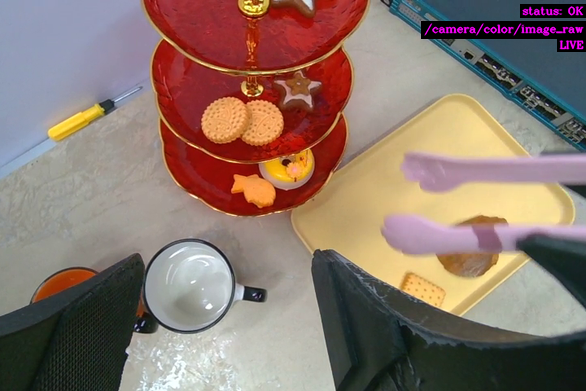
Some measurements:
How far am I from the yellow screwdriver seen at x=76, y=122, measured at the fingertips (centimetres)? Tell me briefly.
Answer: I estimate 43.0 cm.
